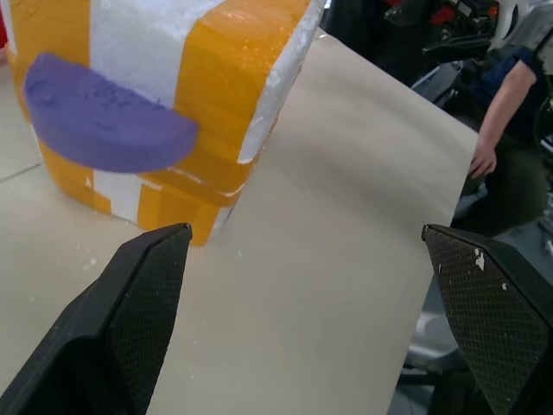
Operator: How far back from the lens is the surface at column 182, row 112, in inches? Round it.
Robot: Around 7 inches.
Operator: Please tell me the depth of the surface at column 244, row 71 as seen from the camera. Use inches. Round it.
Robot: Approximately 6 inches.
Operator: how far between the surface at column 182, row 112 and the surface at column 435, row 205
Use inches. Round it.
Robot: Around 16 inches.
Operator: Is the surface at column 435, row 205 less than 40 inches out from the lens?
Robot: Yes.
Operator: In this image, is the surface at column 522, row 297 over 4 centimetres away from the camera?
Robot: Yes.
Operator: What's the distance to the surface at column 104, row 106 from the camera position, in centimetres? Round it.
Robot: 17 centimetres from the camera.
